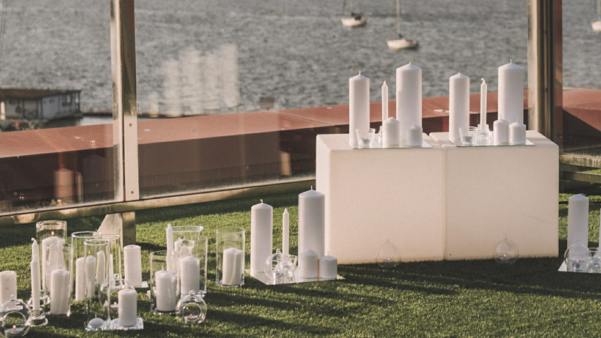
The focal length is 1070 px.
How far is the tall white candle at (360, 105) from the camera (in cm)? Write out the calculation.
Edges: (359, 74), (359, 145)
True size ≈ 33.0 cm
Apparent size = 145 - 74 = 71 px
Distance = focal length × true size / apparent size = 1070 × 33.0 / 71 = 497.3 cm
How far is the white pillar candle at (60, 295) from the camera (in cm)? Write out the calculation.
Edges: (61, 268), (59, 315)
True size ≈ 17.8 cm
Apparent size = √((61 - 59)² + (315 - 268)²) = 47 px
Distance = focal length × true size / apparent size = 1070 × 17.8 / 47 = 405.2 cm
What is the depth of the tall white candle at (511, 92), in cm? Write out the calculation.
Edges: (511, 63), (510, 122)
True size ≈ 29.9 cm
Apparent size = √((511 - 510)² + (122 - 63)²) = 59 px
Distance = focal length × true size / apparent size = 1070 × 29.9 / 59 = 542.3 cm
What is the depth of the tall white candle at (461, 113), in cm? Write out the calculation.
Edges: (458, 73), (460, 145)
True size ≈ 34.3 cm
Apparent size = √((460 - 458)² + (145 - 73)²) = 72 px
Distance = focal length × true size / apparent size = 1070 × 34.3 / 72 = 509.7 cm
